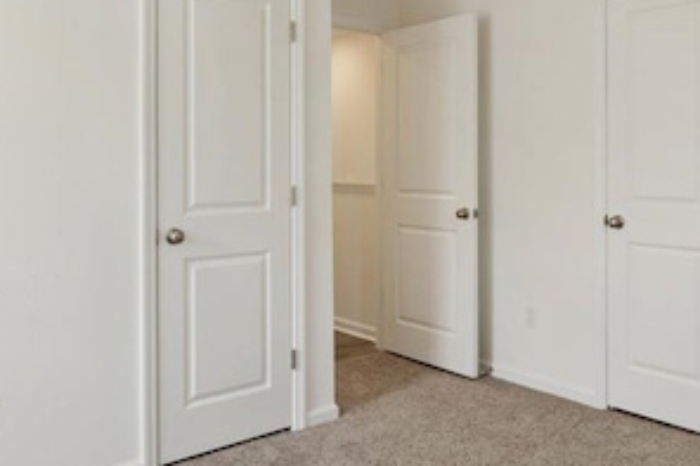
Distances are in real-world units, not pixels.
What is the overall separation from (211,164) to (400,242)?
66.1 inches

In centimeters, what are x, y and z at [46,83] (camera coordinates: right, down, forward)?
(-107, -55, 263)

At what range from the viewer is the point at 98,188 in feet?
9.07

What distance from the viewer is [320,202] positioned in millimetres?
3358

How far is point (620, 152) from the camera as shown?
10.7ft

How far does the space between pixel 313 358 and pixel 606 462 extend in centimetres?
137

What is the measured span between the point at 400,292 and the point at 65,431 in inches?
84.9

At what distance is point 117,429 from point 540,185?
2.27 meters

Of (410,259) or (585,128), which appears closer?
(585,128)

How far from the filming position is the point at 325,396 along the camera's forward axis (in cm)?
345

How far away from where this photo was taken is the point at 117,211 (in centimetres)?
282

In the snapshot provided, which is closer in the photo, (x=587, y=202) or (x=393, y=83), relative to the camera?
(x=587, y=202)

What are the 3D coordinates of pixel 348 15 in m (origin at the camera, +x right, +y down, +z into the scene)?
(0.00, -1.33, 4.17)

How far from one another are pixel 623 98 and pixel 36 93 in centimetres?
250

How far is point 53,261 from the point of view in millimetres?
2703

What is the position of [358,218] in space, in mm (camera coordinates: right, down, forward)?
(80, -116, 5013)

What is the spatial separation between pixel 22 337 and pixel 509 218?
2.39 m

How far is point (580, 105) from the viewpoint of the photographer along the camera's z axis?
3.41 m

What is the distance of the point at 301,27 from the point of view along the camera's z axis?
3183 mm

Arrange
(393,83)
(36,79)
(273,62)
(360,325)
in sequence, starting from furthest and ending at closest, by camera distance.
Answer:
1. (360,325)
2. (393,83)
3. (273,62)
4. (36,79)

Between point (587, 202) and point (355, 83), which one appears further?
point (355, 83)

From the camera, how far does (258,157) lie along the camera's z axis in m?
3.15

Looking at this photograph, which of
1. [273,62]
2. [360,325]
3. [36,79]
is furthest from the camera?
[360,325]
